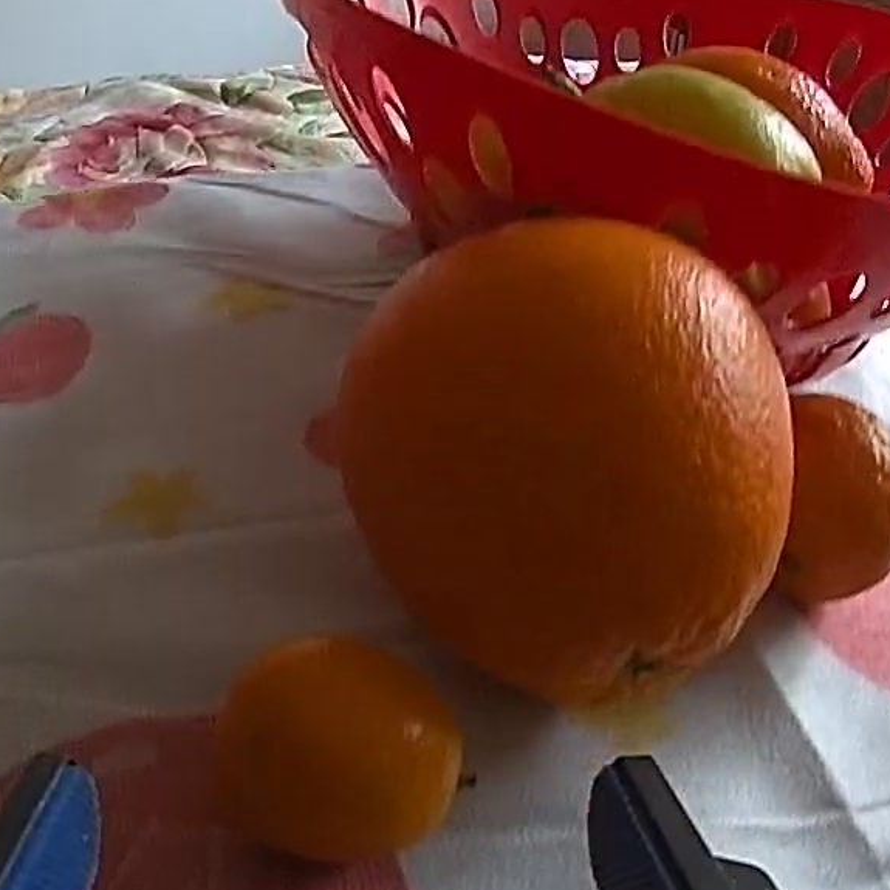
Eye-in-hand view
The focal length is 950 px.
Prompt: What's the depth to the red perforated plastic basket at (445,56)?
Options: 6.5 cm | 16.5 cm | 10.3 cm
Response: 16.5 cm

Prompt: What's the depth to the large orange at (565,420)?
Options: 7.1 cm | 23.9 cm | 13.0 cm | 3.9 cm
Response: 13.0 cm

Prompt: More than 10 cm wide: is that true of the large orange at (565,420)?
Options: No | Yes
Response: No

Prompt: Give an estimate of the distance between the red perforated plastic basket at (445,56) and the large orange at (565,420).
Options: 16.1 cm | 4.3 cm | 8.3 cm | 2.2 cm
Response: 8.3 cm

